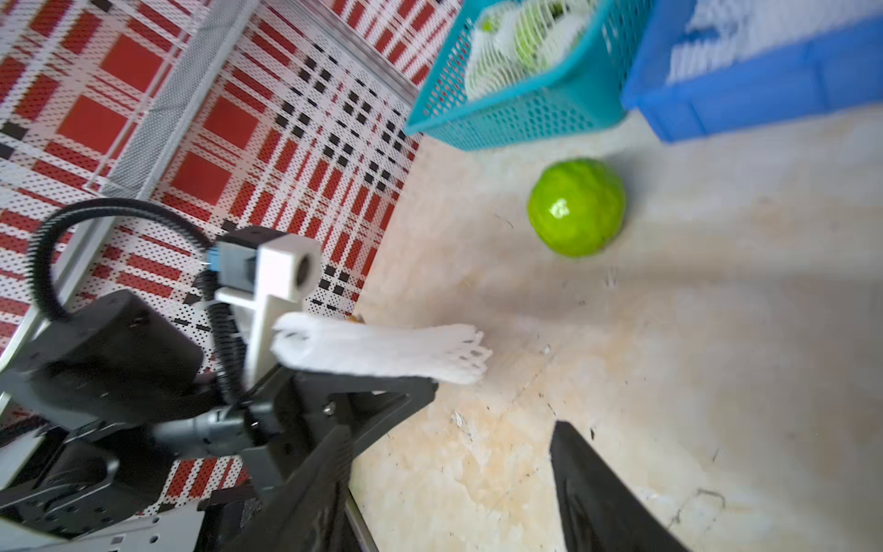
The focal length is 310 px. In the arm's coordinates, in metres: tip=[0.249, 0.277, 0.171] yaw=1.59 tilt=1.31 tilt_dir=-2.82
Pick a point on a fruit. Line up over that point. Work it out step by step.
Fruit: at (577, 196)
Where the gripper would land: (658, 499)
Gap right in the image ≈ 0.038 m, after correcting for the viewing angle (in raw pixels, the point is left of the landing spot)
Gap up in the image ≈ 0.166 m
Image right, in the arm's axes = (cos(yaw), sin(yaw)) = (cos(1.59), sin(1.59)) = (-0.019, 1.000)
Image up, in the arm's axes = (-sin(yaw), cos(yaw)) = (-1.000, -0.019)
Move = gap right × image right + gap up × image up = 0.038 × (-0.019, 1.000) + 0.166 × (-1.000, -0.019) = (-0.167, 0.035) m
Target = tip + move = (0.249, 0.277) + (-0.167, 0.035) = (0.082, 0.312) m
Length of the move = √((-0.167)² + 0.035²) = 0.171 m
Lined up before the move (within 0.02 m)? 0.171 ≥ 0.02, so no
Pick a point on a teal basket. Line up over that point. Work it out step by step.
Teal basket: at (565, 102)
Where the gripper would land: (658, 499)
Gap right in the image ≈ 0.061 m, after correcting for the viewing angle (in raw pixels, the point is left of the landing spot)
Gap up in the image ≈ 0.268 m
Image right, in the arm's axes = (cos(yaw), sin(yaw)) = (cos(1.59), sin(1.59)) = (-0.019, 1.000)
Image up, in the arm's axes = (-sin(yaw), cos(yaw)) = (-1.000, -0.019)
Move = gap right × image right + gap up × image up = 0.061 × (-0.019, 1.000) + 0.268 × (-1.000, -0.019) = (-0.269, 0.056) m
Target = tip + move = (0.249, 0.277) + (-0.269, 0.056) = (-0.020, 0.333) m
Length of the move = √((-0.269)² + 0.056²) = 0.275 m
Lined up before the move (within 0.02 m)? 0.275 ≥ 0.02, so no
